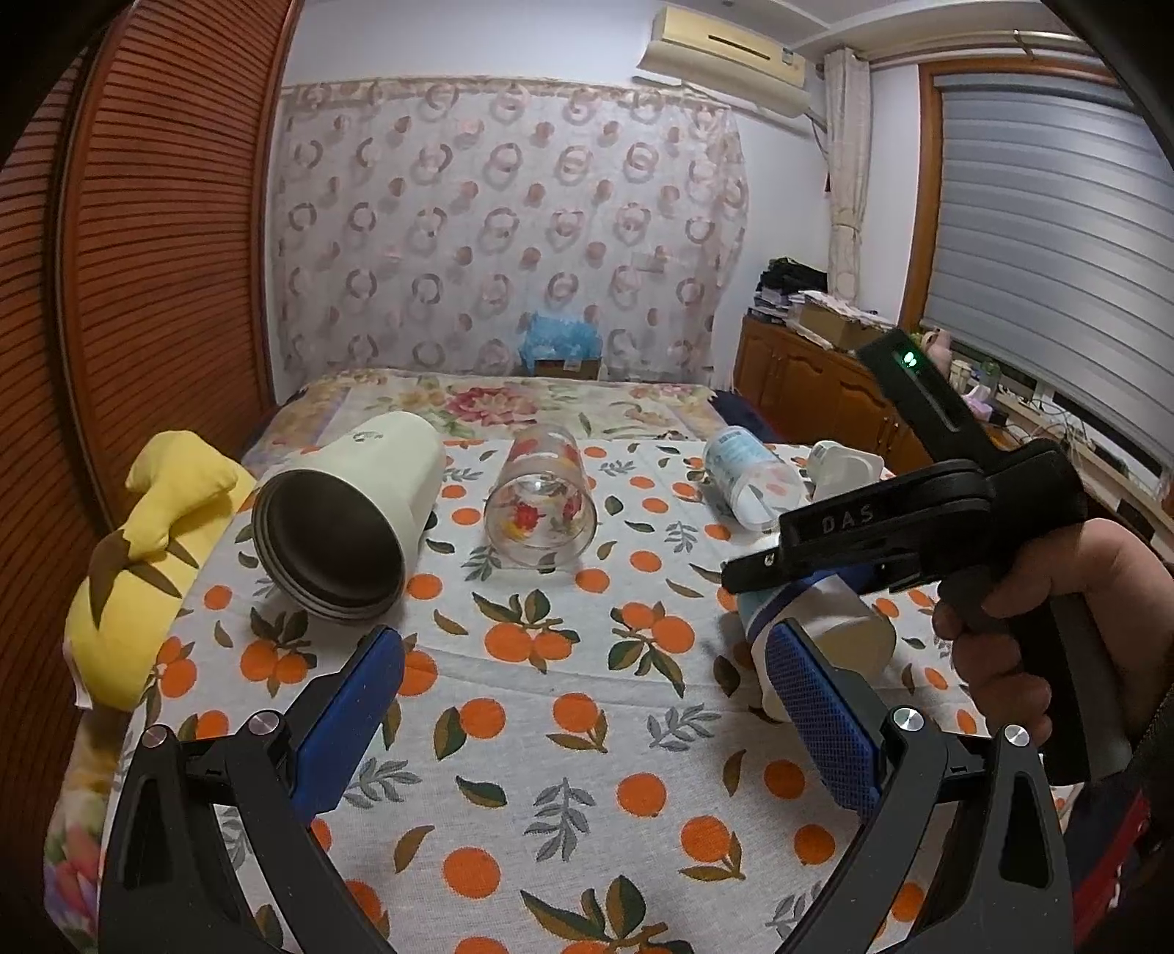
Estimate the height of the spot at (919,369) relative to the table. 6.7 inches
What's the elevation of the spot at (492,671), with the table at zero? 0.0 inches
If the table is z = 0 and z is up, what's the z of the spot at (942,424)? 6.1 inches
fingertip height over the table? 3.4 inches
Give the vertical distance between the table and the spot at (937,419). 6.1 inches
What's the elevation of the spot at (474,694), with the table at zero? 0.0 inches
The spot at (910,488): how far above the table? 5.3 inches
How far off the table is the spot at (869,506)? 4.7 inches
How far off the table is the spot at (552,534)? 0.7 inches
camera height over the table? 7.3 inches
